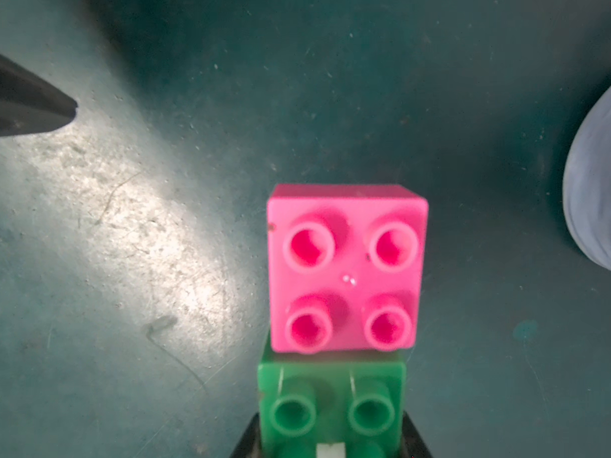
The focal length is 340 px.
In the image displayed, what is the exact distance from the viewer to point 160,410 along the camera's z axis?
0.634 ft

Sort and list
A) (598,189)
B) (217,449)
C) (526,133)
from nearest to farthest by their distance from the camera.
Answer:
(598,189), (526,133), (217,449)

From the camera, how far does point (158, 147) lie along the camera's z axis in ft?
0.521

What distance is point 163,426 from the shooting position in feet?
0.644

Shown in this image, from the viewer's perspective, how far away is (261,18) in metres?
0.148

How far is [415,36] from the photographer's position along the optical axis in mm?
151

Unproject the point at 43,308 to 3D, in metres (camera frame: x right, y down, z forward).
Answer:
(-0.133, 0.038, 0.175)

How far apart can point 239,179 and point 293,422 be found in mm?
116

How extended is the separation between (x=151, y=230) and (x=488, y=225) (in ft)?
0.563

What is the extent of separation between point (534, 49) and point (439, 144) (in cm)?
5.7

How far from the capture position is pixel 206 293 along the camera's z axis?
0.177m

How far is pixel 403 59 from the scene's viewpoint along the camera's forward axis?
0.153 metres

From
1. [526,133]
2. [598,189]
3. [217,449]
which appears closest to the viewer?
[598,189]

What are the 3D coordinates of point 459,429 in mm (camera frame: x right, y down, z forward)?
(99, 120, 206)

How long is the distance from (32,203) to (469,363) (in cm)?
24.3

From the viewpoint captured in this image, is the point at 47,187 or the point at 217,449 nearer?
the point at 47,187

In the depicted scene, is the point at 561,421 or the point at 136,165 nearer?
the point at 136,165

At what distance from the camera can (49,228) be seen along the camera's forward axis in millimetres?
166

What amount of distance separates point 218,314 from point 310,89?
115mm

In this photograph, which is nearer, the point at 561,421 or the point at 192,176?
the point at 192,176

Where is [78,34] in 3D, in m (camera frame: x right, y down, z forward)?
(-0.094, -0.075, 0.147)

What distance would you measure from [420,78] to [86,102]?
14.9 cm

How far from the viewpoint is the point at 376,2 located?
0.148 meters
